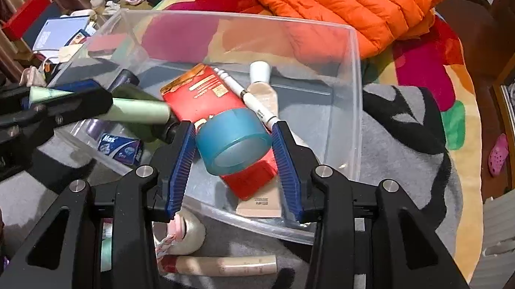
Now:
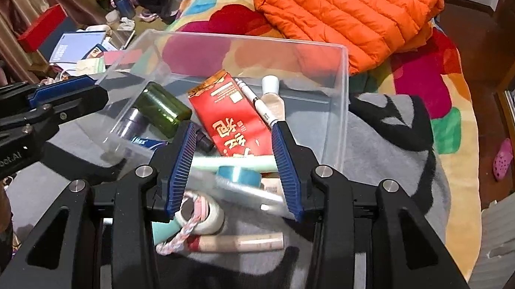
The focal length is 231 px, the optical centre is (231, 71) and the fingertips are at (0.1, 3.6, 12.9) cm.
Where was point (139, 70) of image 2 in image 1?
[119, 55]
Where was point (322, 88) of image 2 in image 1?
[321, 77]
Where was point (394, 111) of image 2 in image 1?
[404, 105]
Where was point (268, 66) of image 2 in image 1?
[257, 50]
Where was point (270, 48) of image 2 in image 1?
[261, 28]
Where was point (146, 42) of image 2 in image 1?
[120, 23]
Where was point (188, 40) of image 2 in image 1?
[171, 21]
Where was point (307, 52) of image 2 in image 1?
[302, 34]
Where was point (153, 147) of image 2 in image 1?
[124, 145]
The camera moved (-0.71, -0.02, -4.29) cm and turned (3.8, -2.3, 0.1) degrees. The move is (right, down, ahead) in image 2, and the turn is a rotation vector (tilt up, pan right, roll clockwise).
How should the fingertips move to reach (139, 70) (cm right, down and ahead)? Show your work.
Same point in image 1: (119, 55)
Lens distortion: too large to triangulate
Estimated depth ≈ 29.2 cm
Right of the camera ≈ -12.3 cm
Down from the camera ≈ -0.3 cm
From the fingertips = (right, down, depth) - fingertips = (-12.3, -0.3, 29.2) - (0.1, 3.6, 12.9) = (-12.4, -3.9, 16.3) cm
If I closed now, would that point be between the fingertips? no
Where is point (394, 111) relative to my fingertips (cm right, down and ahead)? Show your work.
Same point in image 1: (404, 105)
Lens distortion: too large to triangulate
Estimated depth ≈ 21.8 cm
Right of the camera ≈ 19.2 cm
Down from the camera ≈ 4.6 cm
From the fingertips = (right, down, depth) - fingertips = (19.2, 4.6, 21.8) - (0.1, 3.6, 12.9) = (19.1, 1.0, 8.9) cm
If I closed now, would that point be between the fingertips? no
